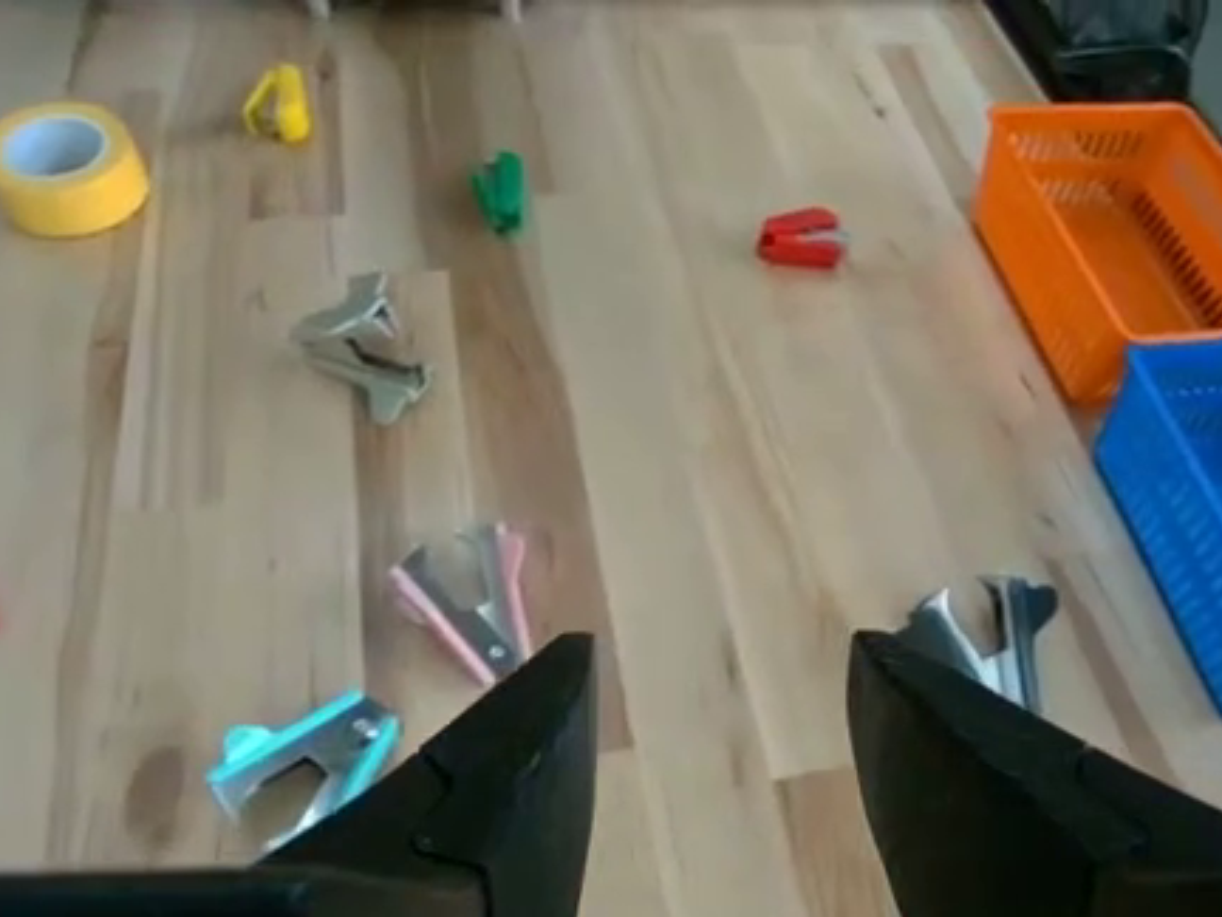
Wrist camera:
Determine the physical width of the yellow tape roll.
A) 5.8 centimetres B) 3.1 centimetres
A)
Quick check: how far is the pink staple remover seen at x=482, y=632 from the yellow tape roll seen at x=55, y=157?
A) 8.6 centimetres B) 57.6 centimetres C) 16.2 centimetres D) 30.5 centimetres
D)
What distance separates the yellow tape roll from the camera?
A) 61.8 centimetres B) 40.8 centimetres
B)
